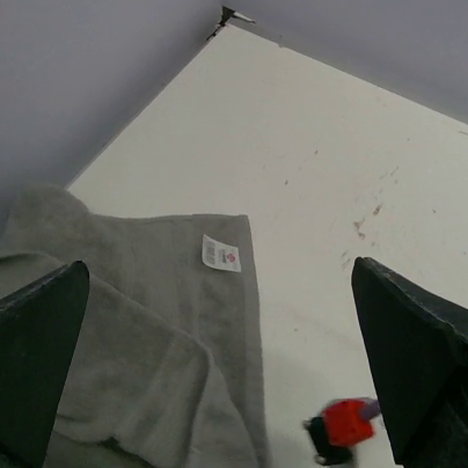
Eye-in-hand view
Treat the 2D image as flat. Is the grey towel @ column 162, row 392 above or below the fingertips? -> below
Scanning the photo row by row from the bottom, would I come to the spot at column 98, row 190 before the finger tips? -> no
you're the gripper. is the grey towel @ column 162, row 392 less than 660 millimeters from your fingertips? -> yes
